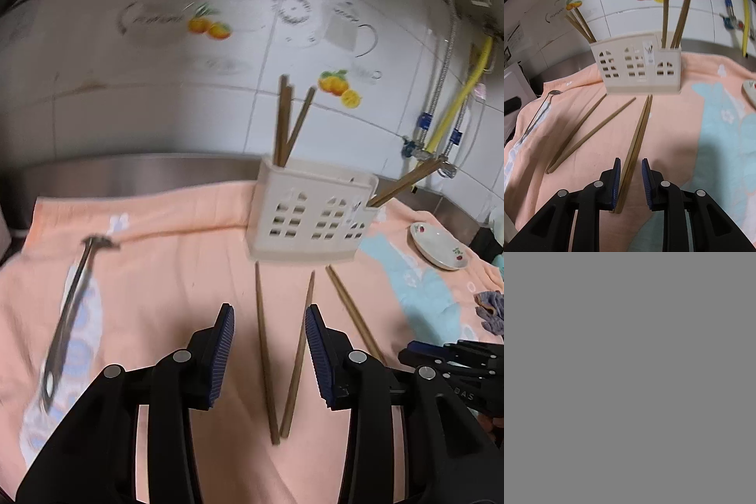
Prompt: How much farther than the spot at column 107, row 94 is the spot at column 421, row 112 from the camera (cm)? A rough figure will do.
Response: 14 centimeters.

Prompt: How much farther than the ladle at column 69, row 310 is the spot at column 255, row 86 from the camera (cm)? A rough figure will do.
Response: 9 centimeters.

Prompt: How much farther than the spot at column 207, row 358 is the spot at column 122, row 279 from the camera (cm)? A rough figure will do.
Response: 19 centimeters.

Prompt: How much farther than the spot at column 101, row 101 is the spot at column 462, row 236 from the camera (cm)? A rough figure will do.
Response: 26 centimeters.

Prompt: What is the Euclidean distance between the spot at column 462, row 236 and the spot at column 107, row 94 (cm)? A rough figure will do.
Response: 90 centimeters.

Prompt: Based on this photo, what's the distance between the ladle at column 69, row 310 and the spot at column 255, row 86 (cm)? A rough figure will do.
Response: 39 centimeters.

